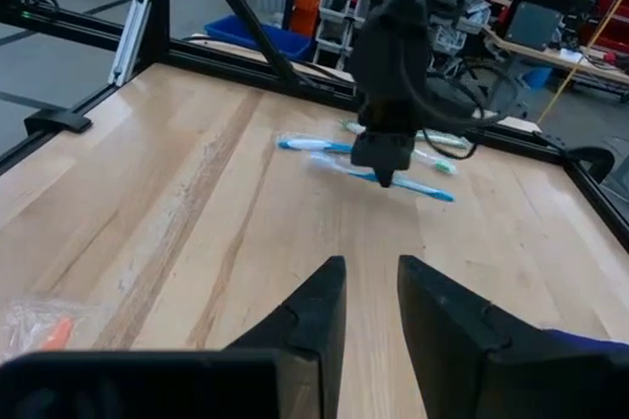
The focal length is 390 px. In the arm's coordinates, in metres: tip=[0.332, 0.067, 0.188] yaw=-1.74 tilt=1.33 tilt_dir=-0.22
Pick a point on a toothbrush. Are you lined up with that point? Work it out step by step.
Toothbrush: pixel (323, 160)
Going straight down, the gripper lands: below the picture
Offset right in the picture ≈ 0.013 m
Offset up in the picture ≈ 0.376 m
Picture right, in the arm's axes = (cos(yaw), sin(yaw)) = (cos(-1.74), sin(-1.74)) = (-0.168, -0.986)
Picture up, in the arm's axes = (-sin(yaw), cos(yaw)) = (0.986, -0.168)
Move = offset right × picture right + offset up × picture up = 0.013 × (-0.168, -0.986) + 0.376 × (0.986, -0.168) = (0.369, -0.076) m
New position = tip + move = (0.332, 0.067) + (0.369, -0.076) = (0.701, -0.009) m
Distance to move = √(0.369² + (-0.076)²) = 0.377 m
Lined up (within 0.02 m)? 0.377 ≥ 0.02, so no
